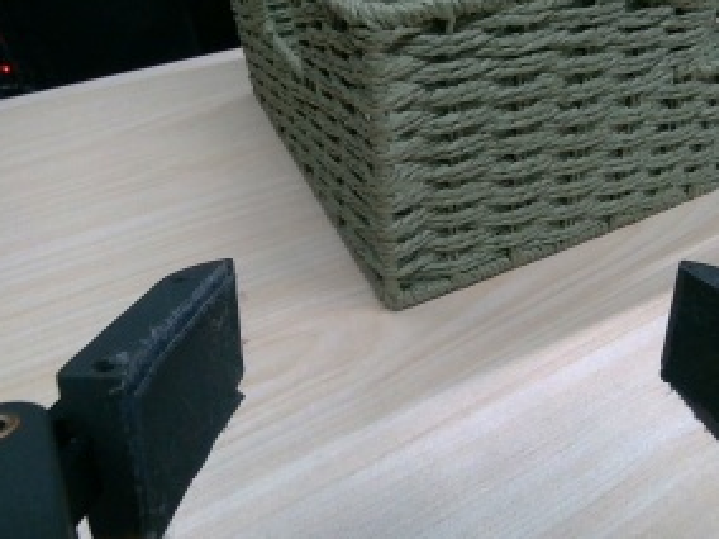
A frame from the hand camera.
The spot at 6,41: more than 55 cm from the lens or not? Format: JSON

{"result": true}

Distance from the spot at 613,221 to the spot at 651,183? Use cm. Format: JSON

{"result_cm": 2.5}

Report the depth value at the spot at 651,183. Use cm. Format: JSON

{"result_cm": 25.2}

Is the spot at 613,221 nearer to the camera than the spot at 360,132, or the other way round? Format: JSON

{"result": "spot at 360,132"}

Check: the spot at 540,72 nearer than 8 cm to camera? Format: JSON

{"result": false}

